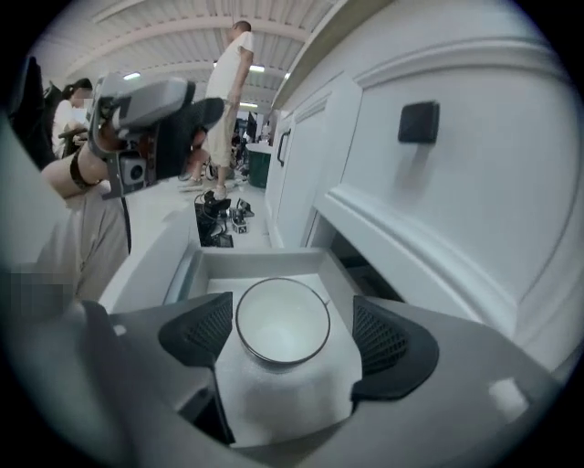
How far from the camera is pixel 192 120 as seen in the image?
96 mm

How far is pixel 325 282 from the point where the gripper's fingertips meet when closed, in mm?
157

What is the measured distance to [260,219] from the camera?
116.4cm

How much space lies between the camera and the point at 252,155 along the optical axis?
187.6cm

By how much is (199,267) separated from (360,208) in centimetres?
21.4

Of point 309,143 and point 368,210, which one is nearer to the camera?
point 368,210

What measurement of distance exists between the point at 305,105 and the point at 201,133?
0.947ft

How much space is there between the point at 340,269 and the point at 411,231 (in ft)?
0.493

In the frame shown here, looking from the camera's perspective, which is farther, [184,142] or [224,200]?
[224,200]

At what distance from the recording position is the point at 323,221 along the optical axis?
0.241 meters

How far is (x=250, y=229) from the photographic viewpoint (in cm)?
100.5

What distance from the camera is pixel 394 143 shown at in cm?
8.9

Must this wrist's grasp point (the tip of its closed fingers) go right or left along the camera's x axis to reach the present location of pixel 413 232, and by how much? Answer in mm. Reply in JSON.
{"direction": "right", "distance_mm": 92}

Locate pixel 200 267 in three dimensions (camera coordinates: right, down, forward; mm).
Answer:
(-131, 52, 172)

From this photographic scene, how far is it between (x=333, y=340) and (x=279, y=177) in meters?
0.495

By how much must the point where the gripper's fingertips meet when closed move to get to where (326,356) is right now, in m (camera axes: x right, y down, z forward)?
(0.051, 0.109, 0.031)

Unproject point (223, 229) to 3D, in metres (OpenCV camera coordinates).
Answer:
(-0.468, -0.006, 0.878)

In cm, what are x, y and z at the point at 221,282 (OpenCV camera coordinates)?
(-12.0, 8.8, 21.0)

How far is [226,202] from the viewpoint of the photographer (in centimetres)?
89.3

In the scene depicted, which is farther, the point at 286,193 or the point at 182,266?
the point at 286,193

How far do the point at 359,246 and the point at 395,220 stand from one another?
0.138ft

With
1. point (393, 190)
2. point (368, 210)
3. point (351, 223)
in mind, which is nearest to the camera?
point (393, 190)

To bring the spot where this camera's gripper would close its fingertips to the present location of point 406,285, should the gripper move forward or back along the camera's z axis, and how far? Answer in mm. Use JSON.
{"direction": "back", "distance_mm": 31}

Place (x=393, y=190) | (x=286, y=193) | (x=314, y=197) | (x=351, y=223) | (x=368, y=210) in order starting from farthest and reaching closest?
(x=286, y=193), (x=314, y=197), (x=351, y=223), (x=368, y=210), (x=393, y=190)

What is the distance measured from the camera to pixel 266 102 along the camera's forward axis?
3.422 meters

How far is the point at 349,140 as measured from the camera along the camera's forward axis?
13.8cm

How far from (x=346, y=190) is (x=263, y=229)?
0.931 m
